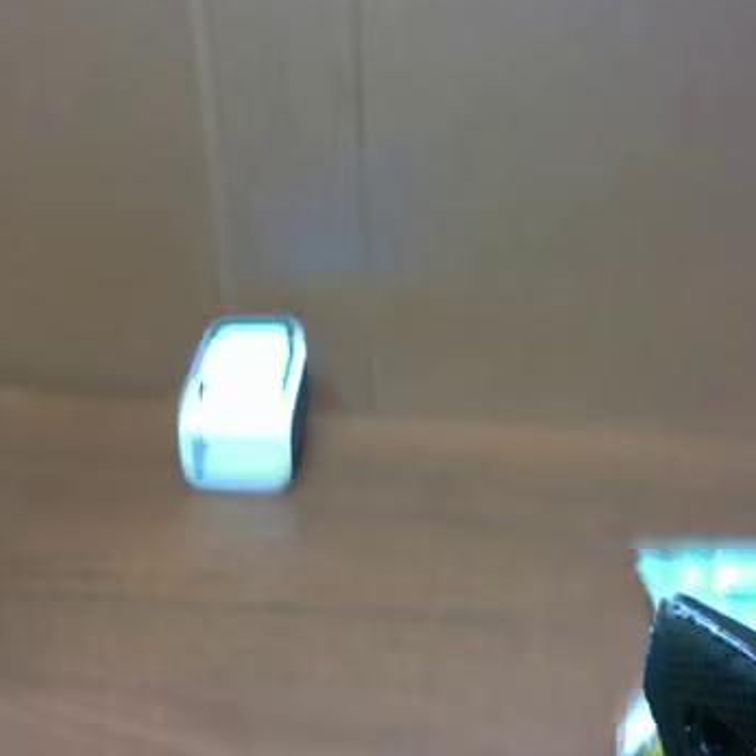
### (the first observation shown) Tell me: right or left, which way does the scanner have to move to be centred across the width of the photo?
right

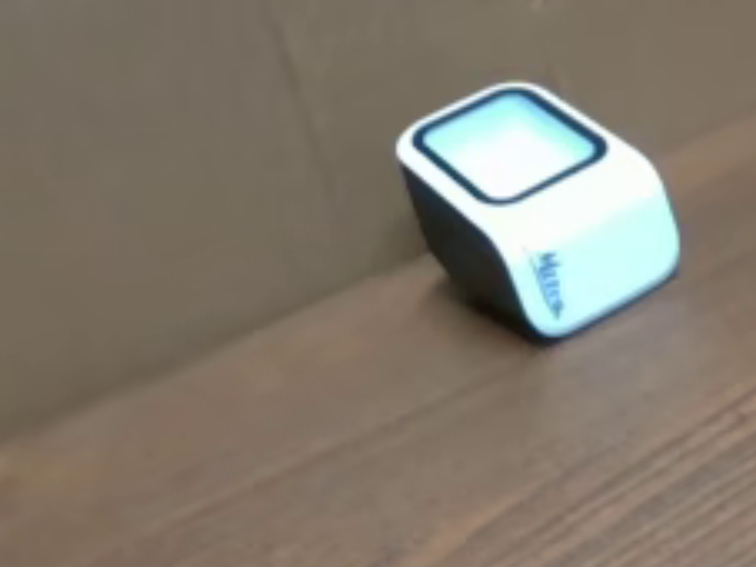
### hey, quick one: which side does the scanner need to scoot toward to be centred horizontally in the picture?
left

